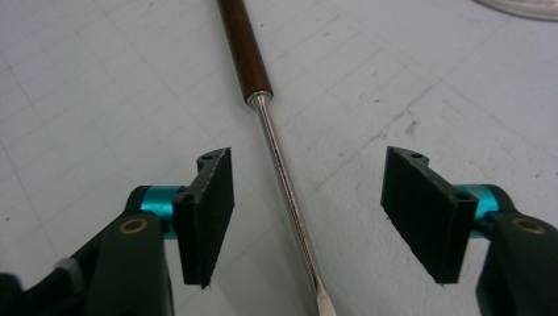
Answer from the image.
[request] Compute the depth of the surface at [242, 116] in camera coordinates. [centimeters] Just the number.
[reply] 17
[request] Compute the depth of the surface at [240, 33] in camera coordinates. [centimeters] Just the number.
[reply] 17
[request] Compute the depth of the surface at [412, 225] in camera coordinates. [centimeters] Just the number.
[reply] 8
[request] Compute the depth of the surface at [355, 78] in camera coordinates. [centimeters] Just the number.
[reply] 17
[request] Compute the depth of the surface at [48, 161] in camera coordinates. [centimeters] Just the number.
[reply] 16
[request] Compute the depth of the surface at [325, 109] in camera coordinates. [centimeters] Just the number.
[reply] 17
[request] Depth of the surface at [316, 28] from the viewer, in centimeters? Just the number.
[reply] 19
